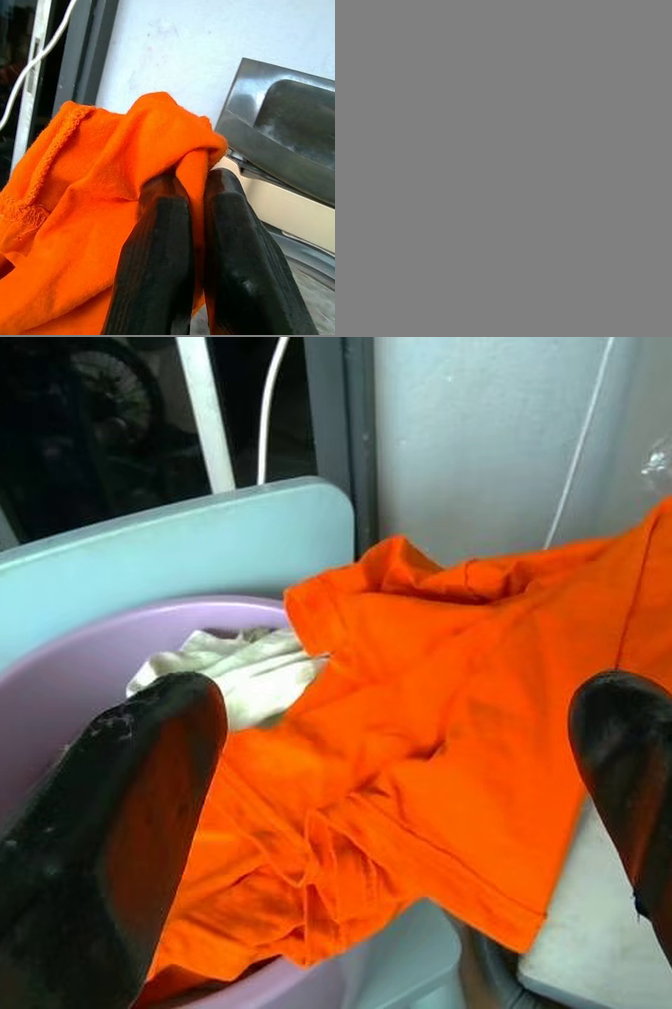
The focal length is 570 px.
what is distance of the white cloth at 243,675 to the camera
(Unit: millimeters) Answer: 369mm
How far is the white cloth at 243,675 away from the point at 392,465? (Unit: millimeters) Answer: 583mm
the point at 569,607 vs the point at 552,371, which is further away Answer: the point at 552,371
